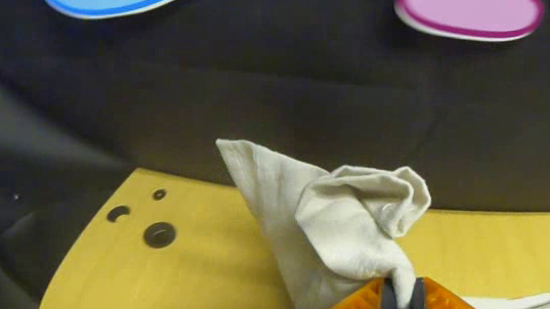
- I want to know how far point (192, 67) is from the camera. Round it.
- I'd estimate 32 cm.
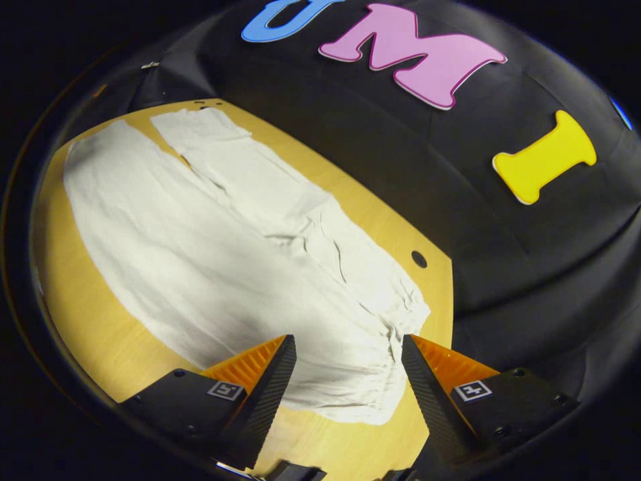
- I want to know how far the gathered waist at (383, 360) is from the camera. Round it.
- I'd estimate 23 cm.
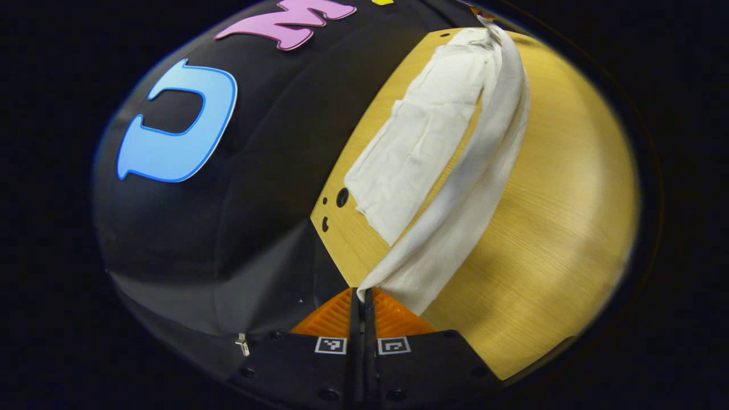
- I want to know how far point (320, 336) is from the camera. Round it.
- I'd estimate 7 cm.
